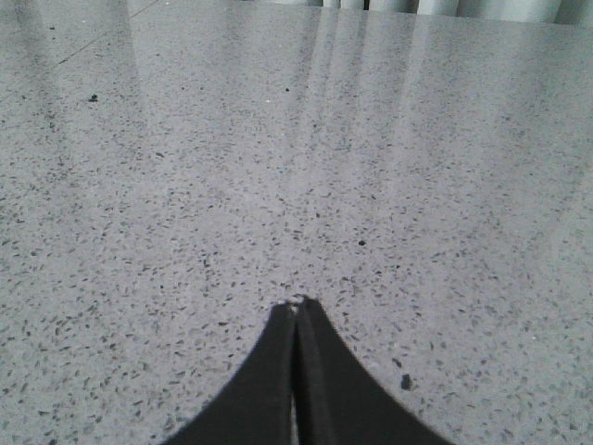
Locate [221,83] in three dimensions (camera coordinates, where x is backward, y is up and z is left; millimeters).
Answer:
(-345, 98, 59)

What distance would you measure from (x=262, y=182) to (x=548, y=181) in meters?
0.158

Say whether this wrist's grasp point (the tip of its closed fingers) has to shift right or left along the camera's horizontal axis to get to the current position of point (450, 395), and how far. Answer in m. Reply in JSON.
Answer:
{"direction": "right", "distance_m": 0.048}

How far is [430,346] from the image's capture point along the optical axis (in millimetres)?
163

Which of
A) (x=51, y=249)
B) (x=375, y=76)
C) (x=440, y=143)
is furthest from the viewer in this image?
(x=375, y=76)

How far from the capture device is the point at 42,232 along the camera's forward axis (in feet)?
0.665

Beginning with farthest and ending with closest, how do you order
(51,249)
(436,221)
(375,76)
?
(375,76) > (436,221) > (51,249)

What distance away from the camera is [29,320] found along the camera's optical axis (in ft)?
0.541

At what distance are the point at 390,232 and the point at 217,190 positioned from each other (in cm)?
9.0

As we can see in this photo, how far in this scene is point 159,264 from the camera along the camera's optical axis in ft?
0.622

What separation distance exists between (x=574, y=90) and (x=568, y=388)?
292mm

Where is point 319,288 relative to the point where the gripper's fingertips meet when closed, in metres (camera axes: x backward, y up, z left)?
(-0.065, 0.001, -0.007)

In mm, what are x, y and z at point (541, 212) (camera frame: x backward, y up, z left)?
(-230, 0, -122)

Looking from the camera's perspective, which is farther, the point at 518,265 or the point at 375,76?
the point at 375,76

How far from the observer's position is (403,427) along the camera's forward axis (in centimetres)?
6.4

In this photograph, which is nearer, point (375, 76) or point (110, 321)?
point (110, 321)

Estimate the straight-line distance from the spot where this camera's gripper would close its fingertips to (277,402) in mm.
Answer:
46

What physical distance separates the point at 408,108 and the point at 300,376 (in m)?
0.268

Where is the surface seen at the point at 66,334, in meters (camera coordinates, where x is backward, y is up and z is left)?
(-0.161, -0.043, 0.082)

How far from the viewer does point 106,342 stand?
0.520 ft

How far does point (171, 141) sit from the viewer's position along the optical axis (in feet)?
0.892

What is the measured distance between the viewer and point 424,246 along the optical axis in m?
0.206

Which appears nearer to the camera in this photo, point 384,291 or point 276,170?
point 384,291

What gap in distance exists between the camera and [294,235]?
0.681ft

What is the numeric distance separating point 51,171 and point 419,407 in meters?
0.211

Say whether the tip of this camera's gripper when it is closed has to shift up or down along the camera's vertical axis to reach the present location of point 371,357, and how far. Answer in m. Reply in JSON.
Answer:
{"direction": "down", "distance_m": 0.018}

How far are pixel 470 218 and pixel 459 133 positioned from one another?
0.303 feet
